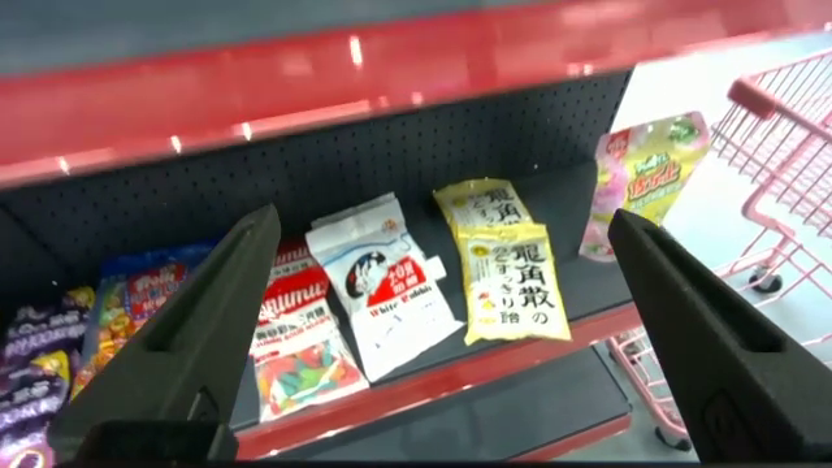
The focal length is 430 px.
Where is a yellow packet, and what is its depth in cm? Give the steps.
Position in the image: (512, 281)
Opposite edges: (465, 287), (555, 281)
Size in pixels = √((555 - 465)² + (287 - 281)²) = 90 px
True size ≈ 12.1 cm
Depth = focal length · true size / size in pixels = 430 · 12.1 / 90 = 57.8 cm
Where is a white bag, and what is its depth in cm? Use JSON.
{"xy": [384, 286], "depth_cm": 54.2}
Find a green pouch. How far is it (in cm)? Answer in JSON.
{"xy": [650, 176], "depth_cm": 53.6}
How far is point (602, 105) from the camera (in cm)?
68.7
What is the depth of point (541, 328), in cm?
52.1
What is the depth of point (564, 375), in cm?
89.0
